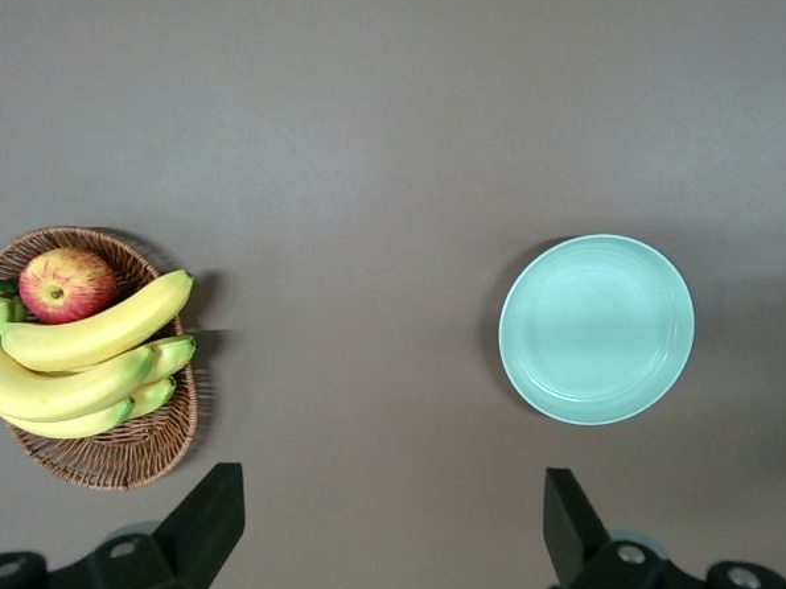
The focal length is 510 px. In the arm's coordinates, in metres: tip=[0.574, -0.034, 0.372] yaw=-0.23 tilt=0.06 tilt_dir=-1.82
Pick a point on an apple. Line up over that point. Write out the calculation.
Apple: at (66, 284)
Where the gripper would land: (417, 307)
Gap right in the picture ≈ -0.314 m
Gap up in the picture ≈ 0.041 m
Picture right, in the arm's axes = (cos(yaw), sin(yaw)) = (cos(-0.23), sin(-0.23)) = (0.974, -0.228)
Picture up, in the arm's axes = (-sin(yaw), cos(yaw)) = (0.228, 0.974)
Move = gap right × picture right + gap up × picture up = -0.314 × (0.974, -0.228) + 0.041 × (0.228, 0.974) = (-0.296, 0.112) m
Goal = tip + move = (0.574, -0.034) + (-0.296, 0.112) = (0.278, 0.078) m
Distance to move = √((-0.296)² + 0.112²) = 0.316 m
Lined up to begin with (within 0.02 m)? 0.316 ≥ 0.02, so no
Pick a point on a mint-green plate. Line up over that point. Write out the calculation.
Mint-green plate: at (597, 322)
Where the gripper would land: (417, 307)
Gap right in the picture ≈ 0.188 m
Gap up in the picture ≈ -0.021 m
Picture right, in the arm's axes = (cos(yaw), sin(yaw)) = (cos(-0.23), sin(-0.23)) = (0.974, -0.228)
Picture up, in the arm's axes = (-sin(yaw), cos(yaw)) = (0.228, 0.974)
Move = gap right × picture right + gap up × picture up = 0.188 × (0.974, -0.228) + (-0.021) × (0.228, 0.974) = (0.178, -0.063) m
Goal = tip + move = (0.574, -0.034) + (0.178, -0.063) = (0.752, -0.097) m
Distance to move = √(0.178² + (-0.063)²) = 0.189 m
Lined up to begin with (within 0.02 m)? 0.189 ≥ 0.02, so no
